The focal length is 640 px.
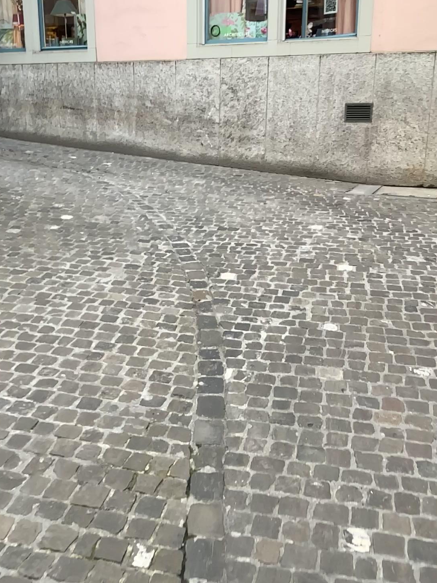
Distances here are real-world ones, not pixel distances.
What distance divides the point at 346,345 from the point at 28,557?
1.84 m

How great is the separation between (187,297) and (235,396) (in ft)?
3.66

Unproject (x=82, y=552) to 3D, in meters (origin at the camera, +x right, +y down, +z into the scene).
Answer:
(-0.40, 0.77, 1.90)

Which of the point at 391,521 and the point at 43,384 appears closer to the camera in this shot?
the point at 391,521

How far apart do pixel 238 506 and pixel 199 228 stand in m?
3.04

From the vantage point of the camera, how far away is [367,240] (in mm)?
4654

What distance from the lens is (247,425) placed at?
8.34 ft

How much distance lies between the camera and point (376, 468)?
228 centimetres

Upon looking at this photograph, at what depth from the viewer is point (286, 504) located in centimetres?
212

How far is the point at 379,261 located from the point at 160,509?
2.67 metres

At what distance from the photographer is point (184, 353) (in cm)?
312

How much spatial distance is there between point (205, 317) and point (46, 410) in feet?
3.79

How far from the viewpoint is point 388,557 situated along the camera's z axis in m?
1.89

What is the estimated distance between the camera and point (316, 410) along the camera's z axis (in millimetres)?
2637

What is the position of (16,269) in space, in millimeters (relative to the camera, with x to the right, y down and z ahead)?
(-1294, -137, 4064)

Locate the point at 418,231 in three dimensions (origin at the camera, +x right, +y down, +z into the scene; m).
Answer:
(1.49, -0.45, 4.83)

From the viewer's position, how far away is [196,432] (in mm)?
2500

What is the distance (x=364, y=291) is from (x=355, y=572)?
85.8 inches

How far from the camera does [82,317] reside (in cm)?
345
